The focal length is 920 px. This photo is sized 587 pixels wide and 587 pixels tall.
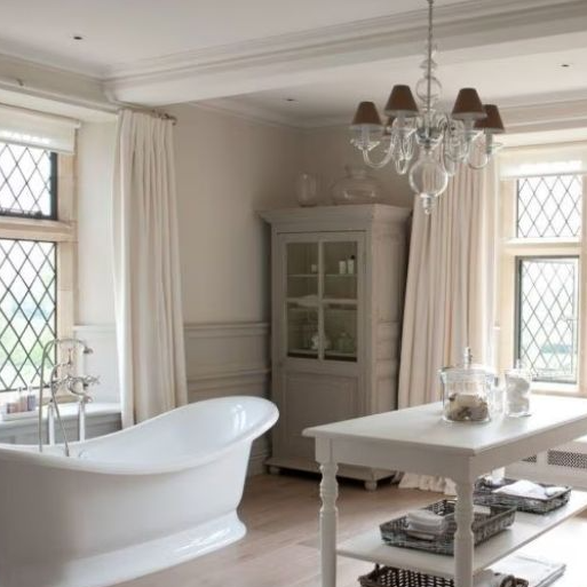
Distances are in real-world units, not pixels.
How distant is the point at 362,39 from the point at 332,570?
249 cm

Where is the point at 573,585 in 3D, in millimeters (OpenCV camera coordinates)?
(1217, 1267, 4005)

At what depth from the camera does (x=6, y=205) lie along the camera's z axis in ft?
17.5

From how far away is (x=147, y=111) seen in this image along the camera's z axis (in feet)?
18.2

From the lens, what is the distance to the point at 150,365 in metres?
5.45

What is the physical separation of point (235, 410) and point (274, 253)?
1.59m

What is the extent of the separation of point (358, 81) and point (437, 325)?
1.70m

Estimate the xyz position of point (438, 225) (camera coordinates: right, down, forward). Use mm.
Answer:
(968, -449, 6208)

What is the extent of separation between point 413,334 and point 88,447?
248cm

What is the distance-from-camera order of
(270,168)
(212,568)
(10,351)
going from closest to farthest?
1. (212,568)
2. (10,351)
3. (270,168)

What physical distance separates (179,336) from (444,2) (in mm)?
2572

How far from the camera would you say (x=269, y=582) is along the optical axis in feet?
13.5

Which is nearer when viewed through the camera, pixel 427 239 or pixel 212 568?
pixel 212 568

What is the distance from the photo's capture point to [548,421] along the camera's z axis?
3.55m

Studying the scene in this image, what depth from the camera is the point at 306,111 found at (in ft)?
21.5

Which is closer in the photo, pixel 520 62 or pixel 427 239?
pixel 520 62

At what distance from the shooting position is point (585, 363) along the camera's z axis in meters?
6.15

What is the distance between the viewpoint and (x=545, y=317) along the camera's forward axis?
6362mm

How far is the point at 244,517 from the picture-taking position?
17.3 ft

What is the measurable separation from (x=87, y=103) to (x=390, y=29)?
1848mm

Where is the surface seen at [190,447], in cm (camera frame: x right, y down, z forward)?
(-58, 88, 518)

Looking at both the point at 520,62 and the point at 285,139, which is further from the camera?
the point at 285,139

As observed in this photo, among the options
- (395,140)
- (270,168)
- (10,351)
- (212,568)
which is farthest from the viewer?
(270,168)
